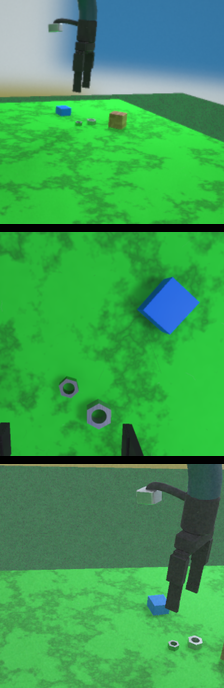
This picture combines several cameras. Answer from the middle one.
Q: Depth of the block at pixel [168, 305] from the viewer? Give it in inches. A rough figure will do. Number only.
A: 10
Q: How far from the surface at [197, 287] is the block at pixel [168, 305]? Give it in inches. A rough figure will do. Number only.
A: 2
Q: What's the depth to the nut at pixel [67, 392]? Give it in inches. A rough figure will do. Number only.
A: 11
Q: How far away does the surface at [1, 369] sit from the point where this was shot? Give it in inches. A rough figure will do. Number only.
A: 10
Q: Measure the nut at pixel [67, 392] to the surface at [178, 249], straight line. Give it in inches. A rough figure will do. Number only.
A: 7
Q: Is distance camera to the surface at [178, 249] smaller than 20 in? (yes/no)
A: Yes
